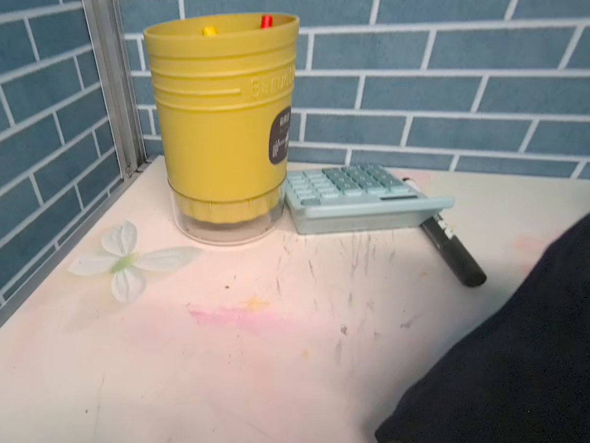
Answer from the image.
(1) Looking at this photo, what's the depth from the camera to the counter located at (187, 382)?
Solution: Around 196 mm.
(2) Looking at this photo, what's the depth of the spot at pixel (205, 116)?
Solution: Around 247 mm.
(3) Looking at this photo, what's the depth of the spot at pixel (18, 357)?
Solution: Around 195 mm.
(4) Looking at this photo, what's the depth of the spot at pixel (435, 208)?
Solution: Around 340 mm.
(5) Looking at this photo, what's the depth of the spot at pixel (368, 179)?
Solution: Around 373 mm.
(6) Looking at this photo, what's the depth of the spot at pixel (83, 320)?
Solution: Around 225 mm.
